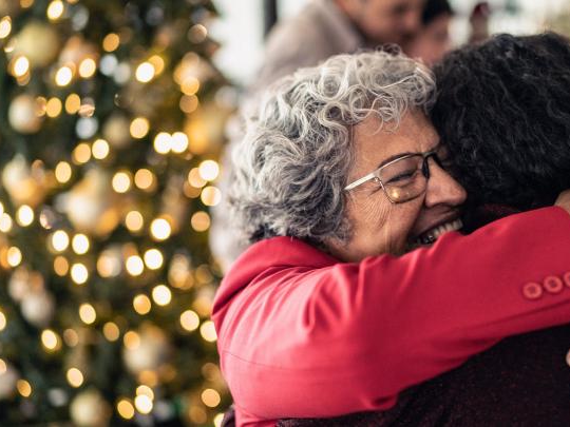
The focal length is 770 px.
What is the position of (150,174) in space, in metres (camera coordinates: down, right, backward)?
(-0.12, -0.42, -2.44)

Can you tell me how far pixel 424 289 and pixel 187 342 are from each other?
1.60 metres

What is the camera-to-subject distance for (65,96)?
238 cm

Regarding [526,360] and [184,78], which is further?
[184,78]

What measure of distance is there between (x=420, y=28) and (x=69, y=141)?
4.40ft

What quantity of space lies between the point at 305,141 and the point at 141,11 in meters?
1.23

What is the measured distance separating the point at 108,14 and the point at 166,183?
55 cm

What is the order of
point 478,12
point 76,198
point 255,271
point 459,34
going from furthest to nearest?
point 459,34 → point 478,12 → point 76,198 → point 255,271

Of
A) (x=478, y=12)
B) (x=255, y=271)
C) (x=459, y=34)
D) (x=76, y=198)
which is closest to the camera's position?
(x=255, y=271)

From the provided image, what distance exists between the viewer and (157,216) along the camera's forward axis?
245cm

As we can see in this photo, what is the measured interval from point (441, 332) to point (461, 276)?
0.29 feet

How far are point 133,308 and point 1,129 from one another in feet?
2.28

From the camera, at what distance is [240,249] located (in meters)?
1.79

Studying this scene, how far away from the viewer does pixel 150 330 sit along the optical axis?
2.46 metres

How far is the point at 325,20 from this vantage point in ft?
8.24

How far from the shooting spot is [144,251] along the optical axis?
8.06ft

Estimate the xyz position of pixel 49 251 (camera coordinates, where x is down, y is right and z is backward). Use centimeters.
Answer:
(12, -75, -247)

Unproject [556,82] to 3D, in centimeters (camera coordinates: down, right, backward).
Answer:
(-22, 45, -129)

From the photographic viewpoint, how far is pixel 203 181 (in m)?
2.48

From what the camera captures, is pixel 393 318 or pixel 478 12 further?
pixel 478 12

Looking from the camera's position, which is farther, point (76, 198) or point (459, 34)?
point (459, 34)

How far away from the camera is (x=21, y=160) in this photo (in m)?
2.41

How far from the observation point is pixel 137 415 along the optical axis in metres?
2.59
